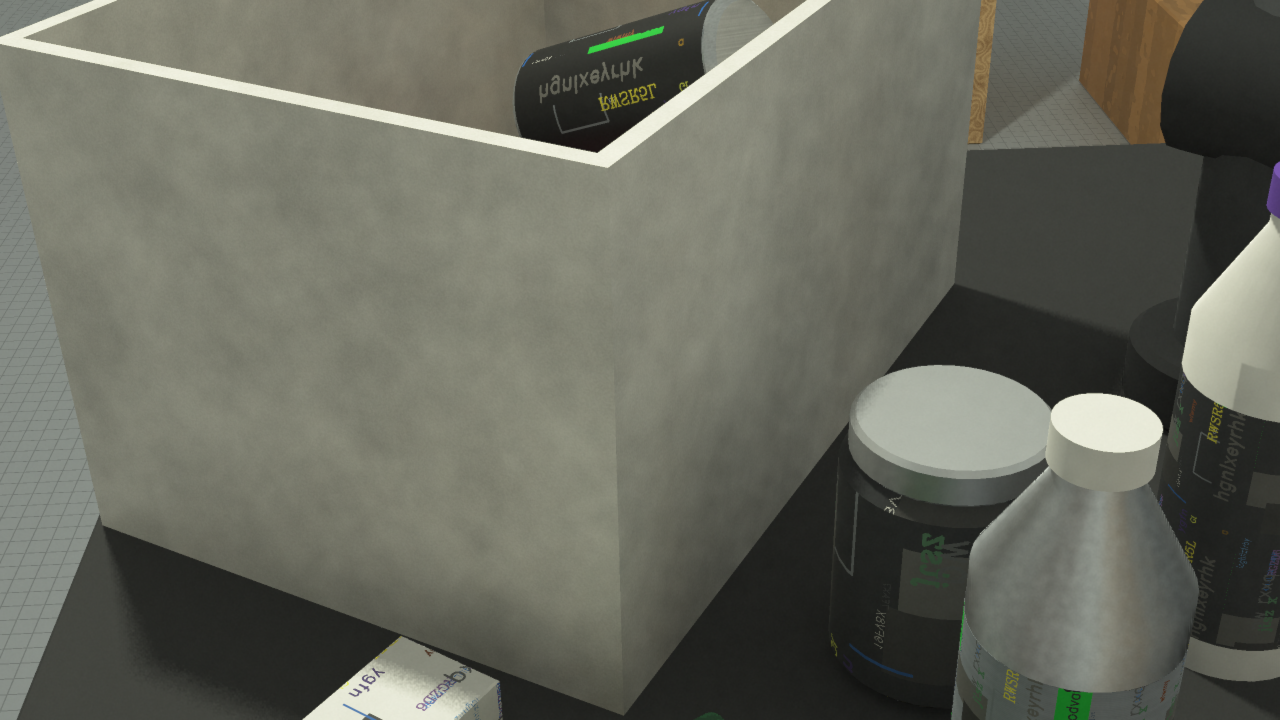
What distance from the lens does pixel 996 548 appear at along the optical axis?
0.458 meters

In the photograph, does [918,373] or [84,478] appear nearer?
[918,373]

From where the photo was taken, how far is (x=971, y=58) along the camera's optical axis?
0.800 metres

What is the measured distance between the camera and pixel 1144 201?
96.0 cm

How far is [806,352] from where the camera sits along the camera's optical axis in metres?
0.677

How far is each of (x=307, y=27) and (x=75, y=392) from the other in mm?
197

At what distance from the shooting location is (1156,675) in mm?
448

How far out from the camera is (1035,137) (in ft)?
11.036

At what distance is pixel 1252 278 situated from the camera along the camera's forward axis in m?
0.538

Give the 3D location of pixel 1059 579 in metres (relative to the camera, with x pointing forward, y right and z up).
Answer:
(0.440, 0.116, -0.061)

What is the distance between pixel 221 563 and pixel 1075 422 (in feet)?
1.242

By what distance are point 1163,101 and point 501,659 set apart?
0.369 m

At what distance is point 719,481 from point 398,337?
0.145 meters

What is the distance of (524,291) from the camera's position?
0.513 meters

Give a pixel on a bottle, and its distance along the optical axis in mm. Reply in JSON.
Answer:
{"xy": [1080, 582], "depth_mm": 438}

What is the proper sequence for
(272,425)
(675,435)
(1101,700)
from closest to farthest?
(1101,700), (675,435), (272,425)

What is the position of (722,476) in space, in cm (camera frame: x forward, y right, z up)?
(62.1, 3.2, -4.6)
